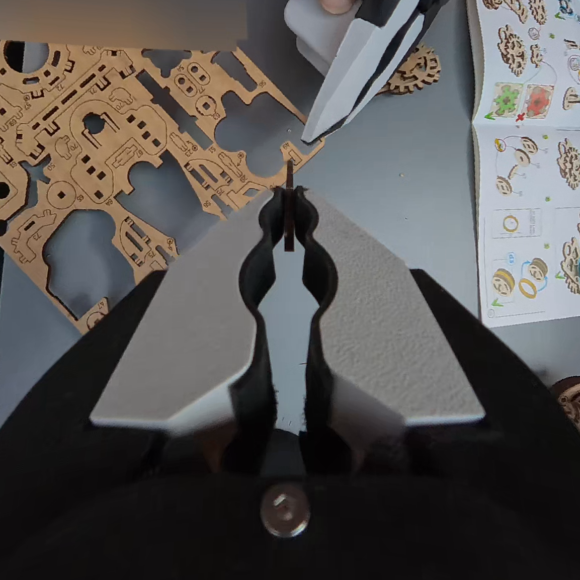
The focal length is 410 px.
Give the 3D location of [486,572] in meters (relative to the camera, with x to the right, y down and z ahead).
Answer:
(0.022, 0.030, 0.050)

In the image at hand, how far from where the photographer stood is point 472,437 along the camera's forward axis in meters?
0.066

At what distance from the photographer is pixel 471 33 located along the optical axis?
0.891 ft

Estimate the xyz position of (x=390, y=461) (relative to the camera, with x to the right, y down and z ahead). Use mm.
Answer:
(14, 23, 63)

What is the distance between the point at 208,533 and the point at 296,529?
0.011 meters

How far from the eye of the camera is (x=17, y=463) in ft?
0.209

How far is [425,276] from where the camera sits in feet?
0.311

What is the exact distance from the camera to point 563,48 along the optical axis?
0.281 meters

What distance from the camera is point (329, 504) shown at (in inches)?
2.19

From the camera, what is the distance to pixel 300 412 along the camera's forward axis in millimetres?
278

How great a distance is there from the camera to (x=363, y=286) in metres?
0.092

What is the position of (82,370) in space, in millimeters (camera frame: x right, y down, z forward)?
(-37, 13, 76)

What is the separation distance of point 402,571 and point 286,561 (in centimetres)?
1.3

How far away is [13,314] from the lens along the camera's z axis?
0.224 meters
